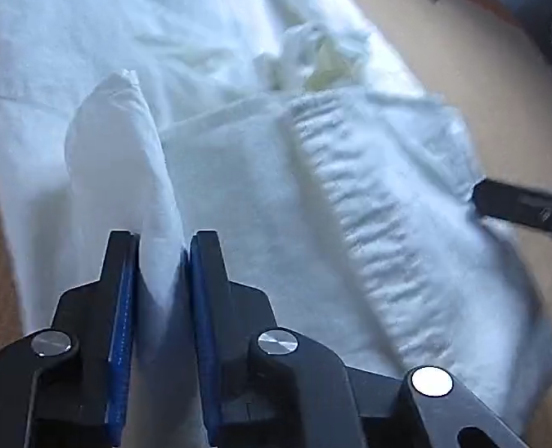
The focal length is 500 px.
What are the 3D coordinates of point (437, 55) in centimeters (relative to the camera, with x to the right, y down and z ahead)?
(13.9, -13.2, 38.9)

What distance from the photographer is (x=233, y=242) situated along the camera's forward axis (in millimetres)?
160

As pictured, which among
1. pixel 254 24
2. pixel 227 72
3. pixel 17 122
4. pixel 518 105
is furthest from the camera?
pixel 518 105

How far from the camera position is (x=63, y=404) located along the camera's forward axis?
72 millimetres

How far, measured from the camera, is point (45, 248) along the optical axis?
0.128 m

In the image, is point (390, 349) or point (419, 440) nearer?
point (419, 440)

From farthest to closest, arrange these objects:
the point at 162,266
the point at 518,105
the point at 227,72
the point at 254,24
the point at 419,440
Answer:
the point at 518,105 > the point at 254,24 > the point at 227,72 > the point at 162,266 > the point at 419,440

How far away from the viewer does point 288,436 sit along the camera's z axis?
0.074 meters

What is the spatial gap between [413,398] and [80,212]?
9.6 cm

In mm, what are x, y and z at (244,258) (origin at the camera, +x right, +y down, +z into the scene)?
(-10, 11, 159)

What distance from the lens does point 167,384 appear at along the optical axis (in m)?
0.107

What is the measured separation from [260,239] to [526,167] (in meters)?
0.313

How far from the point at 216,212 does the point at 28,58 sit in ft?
0.264

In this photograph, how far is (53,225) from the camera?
0.428 feet

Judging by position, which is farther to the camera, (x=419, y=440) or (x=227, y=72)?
(x=227, y=72)

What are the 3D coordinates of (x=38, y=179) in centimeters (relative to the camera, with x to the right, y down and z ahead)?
(-6.8, -1.1, 13.3)

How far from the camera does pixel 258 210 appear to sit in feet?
0.545

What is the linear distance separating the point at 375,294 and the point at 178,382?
80 mm

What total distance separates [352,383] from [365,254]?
86 millimetres

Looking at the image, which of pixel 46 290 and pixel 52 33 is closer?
pixel 46 290

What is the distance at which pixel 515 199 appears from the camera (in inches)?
8.62

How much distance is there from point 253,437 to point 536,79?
65.0 cm

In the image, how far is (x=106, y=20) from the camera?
6.71 inches
